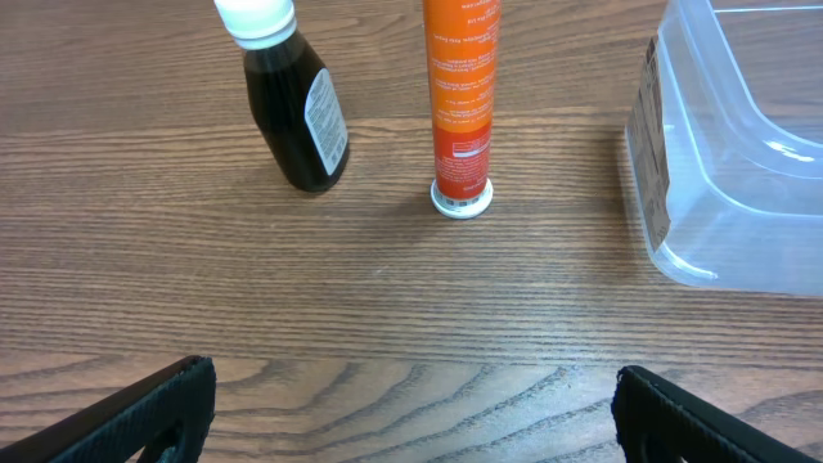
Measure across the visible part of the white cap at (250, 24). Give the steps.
Actual span ≈ 2.8 cm
Edges: (224, 24), (295, 24)
Span in the image = 295 - 224 = 71 px
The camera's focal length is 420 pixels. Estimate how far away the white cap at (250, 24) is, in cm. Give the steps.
Distance = focal length * actual span / span in the image = 420 * 2.8 / 71 = 16.6 cm
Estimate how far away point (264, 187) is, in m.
0.257
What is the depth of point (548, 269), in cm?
20.9
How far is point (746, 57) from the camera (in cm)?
27.6
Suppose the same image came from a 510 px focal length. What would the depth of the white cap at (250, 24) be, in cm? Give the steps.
Distance = focal length * actual span / span in the image = 510 * 2.8 / 71 = 20.1 cm
